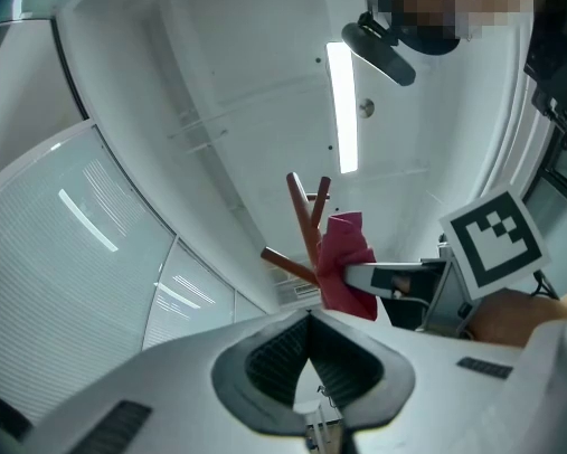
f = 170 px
[request] distance camera the spot at column 178, row 202
Measure in meters. Digits only.
[reply] 1.41
[request] In this picture, how far from the camera is the cloth at column 345, row 262? Measure in meters. Digits only.
[reply] 0.19
[request] Which is the more faraway one, the spot at column 271, row 272 or the spot at column 255, row 266?
[reply] spot at column 271, row 272
[request] How far away from the viewer does the spot at column 436, row 105 sit? Measure in meters. Digits only.
[reply] 1.21
[request] Is the spot at column 358, row 195 less than 2.9 m away from where the picture was taken?
[reply] yes
